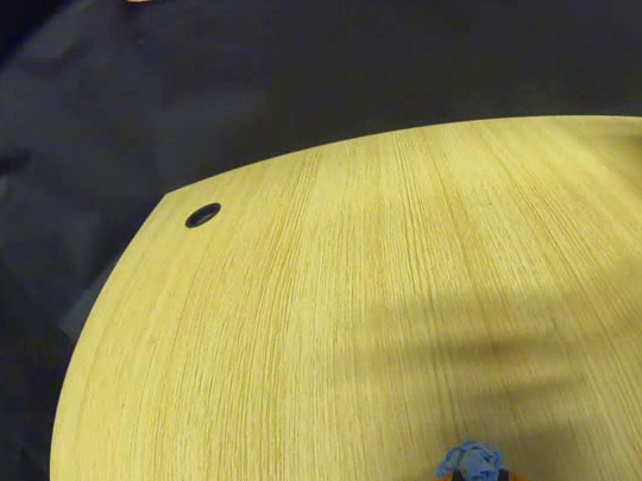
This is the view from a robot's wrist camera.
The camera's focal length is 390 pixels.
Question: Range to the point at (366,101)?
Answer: 19.8 inches

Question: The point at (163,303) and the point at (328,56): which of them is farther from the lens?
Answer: the point at (328,56)

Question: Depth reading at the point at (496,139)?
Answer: 17.0 inches

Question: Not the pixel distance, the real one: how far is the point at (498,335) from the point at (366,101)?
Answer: 16.3 inches

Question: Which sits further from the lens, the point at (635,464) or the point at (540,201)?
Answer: the point at (540,201)

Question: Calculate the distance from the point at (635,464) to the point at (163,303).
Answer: 16.5 inches

